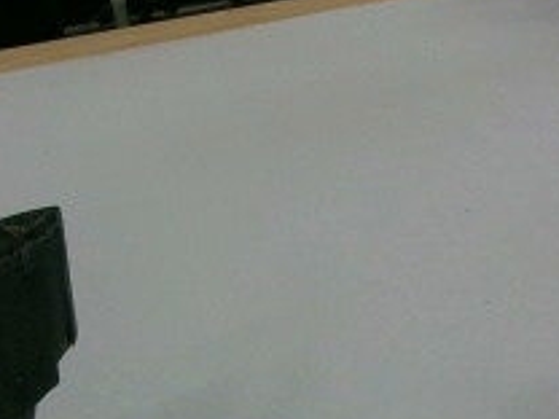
| the surface at (511,414) z distance from camera | 17.2cm. |
| the surface at (364,275) camera distance | 22.2cm. |
| est. distance the surface at (509,216) to the surface at (364,275) | 7.4cm. |
| the surface at (216,269)–the surface at (310,267) distance | 3.7cm. |
| the surface at (353,269) camera depth | 22.5cm. |
| farthest of the surface at (224,385) and the surface at (216,269) | The surface at (216,269). |
| lens-to-surface at (509,216) distance | 24.6cm. |
| real distance the surface at (511,414) to the surface at (224,385) | 8.9cm. |
